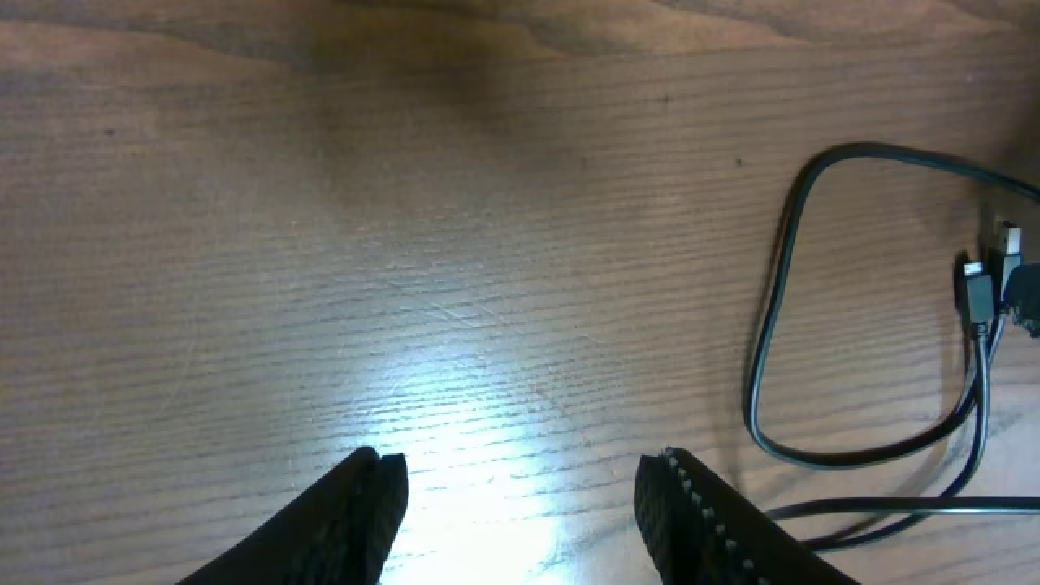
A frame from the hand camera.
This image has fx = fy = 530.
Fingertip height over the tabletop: 10.2 cm.
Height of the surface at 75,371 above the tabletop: 0.0 cm.
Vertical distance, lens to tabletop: 18.6 cm.
